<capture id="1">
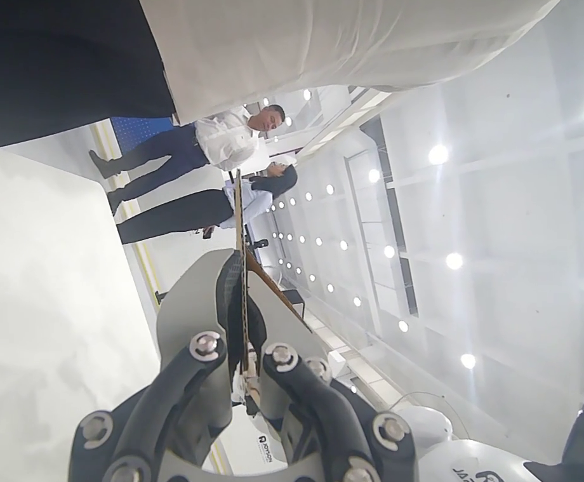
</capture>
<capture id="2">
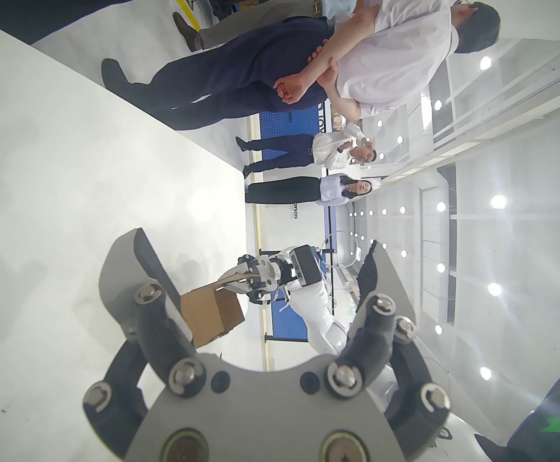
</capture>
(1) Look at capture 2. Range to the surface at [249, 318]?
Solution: around 108.2 inches
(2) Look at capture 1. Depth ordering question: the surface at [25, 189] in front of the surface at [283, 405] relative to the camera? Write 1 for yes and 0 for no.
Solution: 0
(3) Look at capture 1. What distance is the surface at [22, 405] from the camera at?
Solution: around 9.5 inches
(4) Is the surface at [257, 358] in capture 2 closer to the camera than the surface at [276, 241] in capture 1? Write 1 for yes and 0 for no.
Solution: 1
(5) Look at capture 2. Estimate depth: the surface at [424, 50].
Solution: around 23.6 inches
